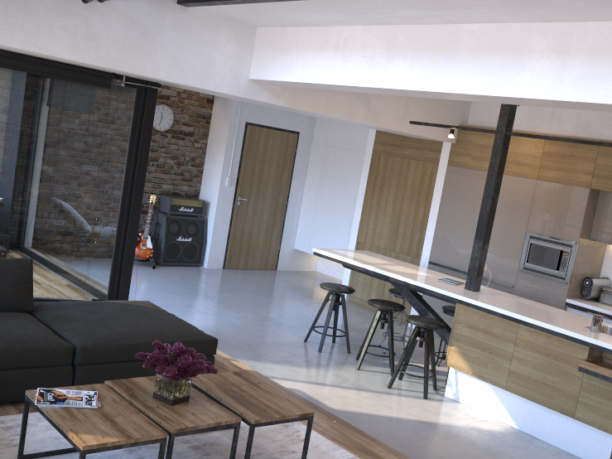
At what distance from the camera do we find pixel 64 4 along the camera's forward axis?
5346 millimetres

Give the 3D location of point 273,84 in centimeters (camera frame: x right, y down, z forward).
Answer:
(-29, -131, 662)

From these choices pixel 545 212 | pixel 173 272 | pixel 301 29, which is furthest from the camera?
pixel 173 272

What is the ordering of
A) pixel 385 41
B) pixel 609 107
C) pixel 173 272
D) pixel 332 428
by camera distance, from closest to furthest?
pixel 609 107, pixel 332 428, pixel 385 41, pixel 173 272

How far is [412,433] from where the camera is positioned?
5.33 m

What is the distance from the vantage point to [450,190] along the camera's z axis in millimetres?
8526

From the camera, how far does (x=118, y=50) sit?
18.6ft

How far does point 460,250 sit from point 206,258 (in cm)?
379

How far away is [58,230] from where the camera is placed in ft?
21.0

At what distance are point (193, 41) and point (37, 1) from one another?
4.24 feet

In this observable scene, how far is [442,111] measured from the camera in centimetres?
826

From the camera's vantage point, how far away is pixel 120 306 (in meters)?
5.22

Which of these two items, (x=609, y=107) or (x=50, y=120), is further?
(x=50, y=120)

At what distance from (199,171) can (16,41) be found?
5444 mm

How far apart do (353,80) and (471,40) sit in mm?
1068

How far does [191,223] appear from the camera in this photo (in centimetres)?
1029

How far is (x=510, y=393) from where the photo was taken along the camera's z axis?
5.89 m

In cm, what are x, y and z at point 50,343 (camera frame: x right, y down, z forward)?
(-148, 66, 425)

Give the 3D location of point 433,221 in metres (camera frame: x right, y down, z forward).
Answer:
(1.51, -0.09, 8.69)

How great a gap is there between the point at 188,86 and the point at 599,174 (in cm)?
404

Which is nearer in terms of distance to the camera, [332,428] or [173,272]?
[332,428]

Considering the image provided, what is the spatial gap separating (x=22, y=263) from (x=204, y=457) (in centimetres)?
188

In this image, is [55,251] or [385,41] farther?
[55,251]
